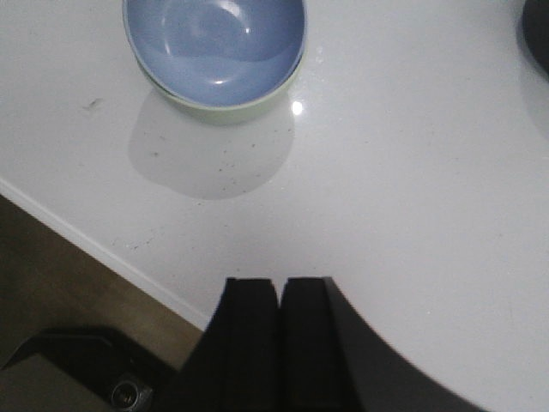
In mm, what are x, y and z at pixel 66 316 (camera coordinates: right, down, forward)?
(-495, 290, 1028)

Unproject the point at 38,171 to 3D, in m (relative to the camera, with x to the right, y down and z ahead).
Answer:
(-0.190, -0.020, 0.347)

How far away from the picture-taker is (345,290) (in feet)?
1.05

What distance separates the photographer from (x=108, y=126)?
364 millimetres

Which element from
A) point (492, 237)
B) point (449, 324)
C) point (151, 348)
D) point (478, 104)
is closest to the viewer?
point (449, 324)

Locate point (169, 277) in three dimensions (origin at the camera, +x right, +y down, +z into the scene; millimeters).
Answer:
(-77, 61, 319)

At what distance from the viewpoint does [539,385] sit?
302 millimetres

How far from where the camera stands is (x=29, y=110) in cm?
36.7

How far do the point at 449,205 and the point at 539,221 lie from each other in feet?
0.24

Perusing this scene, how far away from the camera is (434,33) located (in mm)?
414

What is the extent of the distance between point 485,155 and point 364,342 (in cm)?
33.3

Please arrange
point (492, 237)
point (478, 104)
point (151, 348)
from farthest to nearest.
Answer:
1. point (151, 348)
2. point (478, 104)
3. point (492, 237)

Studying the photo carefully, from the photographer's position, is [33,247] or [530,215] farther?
[33,247]

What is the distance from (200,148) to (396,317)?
8.12 inches

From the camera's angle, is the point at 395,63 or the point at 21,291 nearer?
the point at 395,63

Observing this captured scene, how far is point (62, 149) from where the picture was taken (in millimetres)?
354

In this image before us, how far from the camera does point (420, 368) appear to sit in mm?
303

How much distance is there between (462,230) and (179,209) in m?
0.23

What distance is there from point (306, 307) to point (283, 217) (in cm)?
24.0

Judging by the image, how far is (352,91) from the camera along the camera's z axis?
0.39 m

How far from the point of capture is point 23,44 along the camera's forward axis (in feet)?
1.28

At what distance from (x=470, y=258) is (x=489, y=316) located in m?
0.04

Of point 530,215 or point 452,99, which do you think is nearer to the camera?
point 530,215
